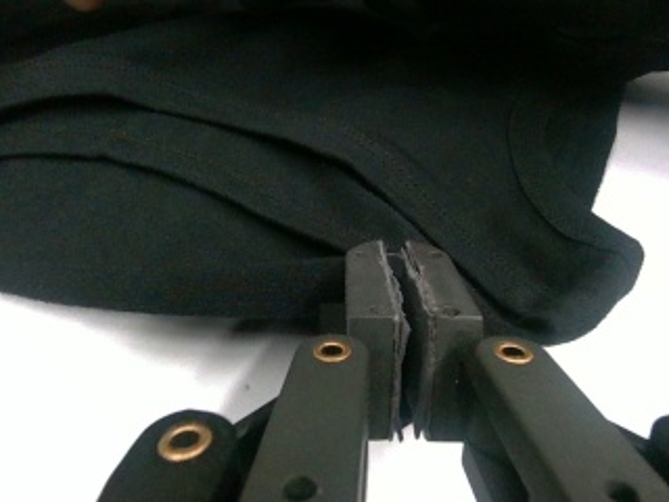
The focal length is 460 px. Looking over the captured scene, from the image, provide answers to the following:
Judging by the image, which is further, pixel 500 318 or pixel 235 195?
pixel 235 195

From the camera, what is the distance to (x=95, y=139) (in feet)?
0.59

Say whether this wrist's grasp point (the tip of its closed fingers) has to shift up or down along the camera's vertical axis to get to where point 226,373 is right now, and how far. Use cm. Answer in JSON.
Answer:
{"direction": "down", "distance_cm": 2.8}

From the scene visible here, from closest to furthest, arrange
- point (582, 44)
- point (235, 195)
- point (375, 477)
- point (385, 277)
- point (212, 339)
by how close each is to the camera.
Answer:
1. point (385, 277)
2. point (375, 477)
3. point (212, 339)
4. point (235, 195)
5. point (582, 44)

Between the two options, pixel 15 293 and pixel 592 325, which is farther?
pixel 15 293

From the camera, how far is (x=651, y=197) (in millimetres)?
183

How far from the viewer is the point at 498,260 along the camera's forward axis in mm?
150

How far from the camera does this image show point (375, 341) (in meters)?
0.08

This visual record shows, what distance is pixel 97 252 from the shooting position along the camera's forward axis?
0.499ft

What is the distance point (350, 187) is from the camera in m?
0.16

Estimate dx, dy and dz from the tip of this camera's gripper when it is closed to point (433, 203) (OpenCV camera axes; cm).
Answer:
(2.1, -2.4, 4.8)

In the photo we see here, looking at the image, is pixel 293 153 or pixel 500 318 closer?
pixel 500 318

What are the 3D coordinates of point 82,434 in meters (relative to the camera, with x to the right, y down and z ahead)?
(-0.067, 0.049, 0.122)

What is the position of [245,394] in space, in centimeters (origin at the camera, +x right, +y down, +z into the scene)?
(-2.5, 4.1, 13.0)

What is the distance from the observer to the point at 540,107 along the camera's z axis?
0.20 m

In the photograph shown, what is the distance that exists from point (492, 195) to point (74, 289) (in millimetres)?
146

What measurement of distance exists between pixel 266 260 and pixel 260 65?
0.331 ft

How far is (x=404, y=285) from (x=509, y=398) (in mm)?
40

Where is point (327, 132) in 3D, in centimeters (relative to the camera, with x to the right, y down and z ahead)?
(-0.3, -4.5, 17.3)

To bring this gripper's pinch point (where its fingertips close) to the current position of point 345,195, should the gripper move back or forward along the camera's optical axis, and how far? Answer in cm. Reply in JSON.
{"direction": "forward", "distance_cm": 4.9}

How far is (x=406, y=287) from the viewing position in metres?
0.10

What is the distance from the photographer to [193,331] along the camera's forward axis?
140 millimetres

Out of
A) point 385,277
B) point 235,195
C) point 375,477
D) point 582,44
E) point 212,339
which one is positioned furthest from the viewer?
point 582,44

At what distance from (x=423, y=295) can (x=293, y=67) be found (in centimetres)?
15.4

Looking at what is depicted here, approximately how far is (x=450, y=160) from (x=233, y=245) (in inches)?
3.49

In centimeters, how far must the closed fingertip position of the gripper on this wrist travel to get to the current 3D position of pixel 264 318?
4.5

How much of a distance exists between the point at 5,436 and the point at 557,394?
0.441 feet
